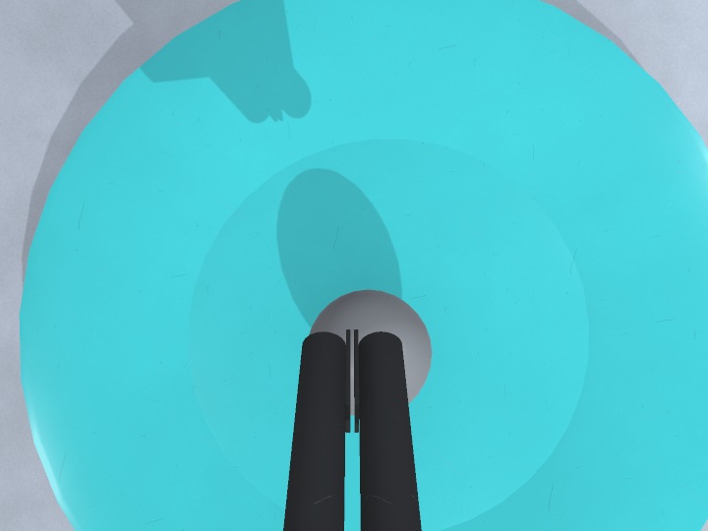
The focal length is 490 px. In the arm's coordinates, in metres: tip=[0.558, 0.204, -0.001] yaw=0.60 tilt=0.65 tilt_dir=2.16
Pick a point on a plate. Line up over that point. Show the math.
Plate: pixel (413, 200)
Going straight down, the gripper lands at: (351, 328)
Error right in the image ≈ 0.024 m
Error up in the image ≈ 0.043 m
Image right, in the arm's axes = (cos(yaw), sin(yaw)) = (cos(0.60), sin(0.60)) = (0.825, 0.565)
Image up, in the arm's axes = (-sin(yaw), cos(yaw)) = (-0.565, 0.825)
Move = error right × image right + error up × image up = 0.024 × (0.825, 0.565) + 0.043 × (-0.565, 0.825) = (-0.004, 0.049) m
Goal = tip + move = (0.558, 0.204) + (-0.004, 0.049) = (0.554, 0.253) m
Distance to move = √((-0.004)² + 0.049²) = 0.049 m
Lined up before the move (within 0.02 m)? 0.049 ≥ 0.02, so no
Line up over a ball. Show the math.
Ball: pixel (380, 318)
Going straight down, the gripper lands at: (351, 328)
Error right in the image ≈ 0.008 m
Error up in the image ≈ 0.003 m
Image right, in the arm's axes = (cos(yaw), sin(yaw)) = (cos(0.60), sin(0.60)) = (0.825, 0.565)
Image up, in the arm's axes = (-sin(yaw), cos(yaw)) = (-0.565, 0.825)
Move = error right × image right + error up × image up = 0.008 × (0.825, 0.565) + 0.003 × (-0.565, 0.825) = (0.005, 0.007) m
Goal = tip + move = (0.558, 0.204) + (0.005, 0.007) = (0.563, 0.211) m
Distance to move = √(0.005² + 0.007²) = 0.009 m
Lined up before the move (within 0.02 m)? 0.009 < 0.02, so yes
